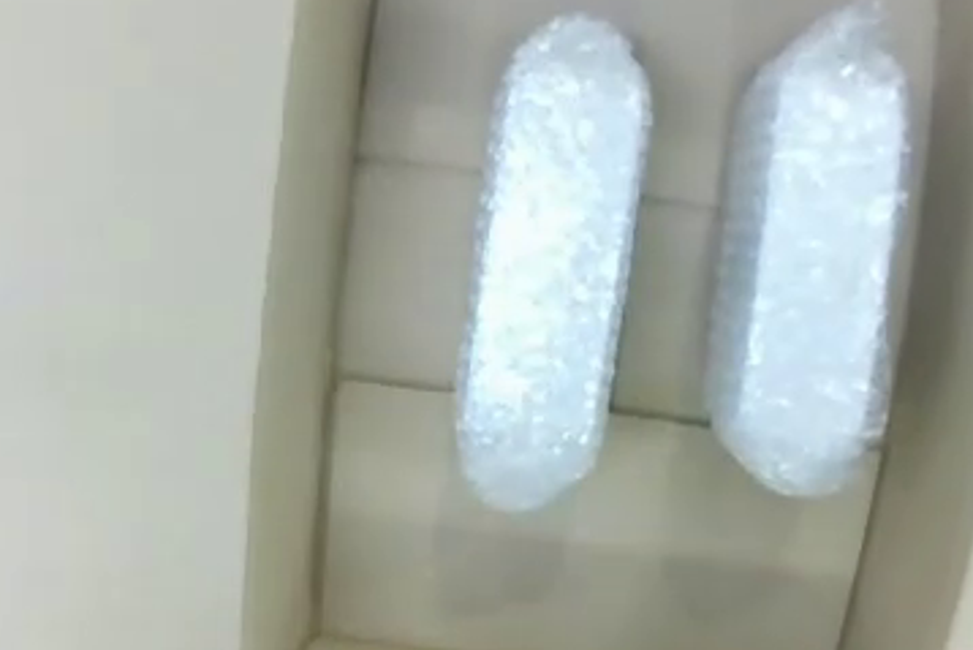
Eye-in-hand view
**Question:** Need the wrapped clocks's length. In meters, please. Number only.
**Answer:** 0.181

**Question:** Is the breadth of the wrapped clocks smaller than 0.08 m? Yes or no?
**Answer:** Yes.

**Question:** How far is the box at pixel (131, 284) away from the wrapped clocks at pixel (553, 259), in meters? Number only.
**Answer:** 0.144

**Question:** Guess how far the box is from the lens. In meters, please. Number only.
**Answer:** 0.320

**Question:** Give me the range from the camera to the wrapped clocks. In meters, please. Number only.
**Answer:** 0.335

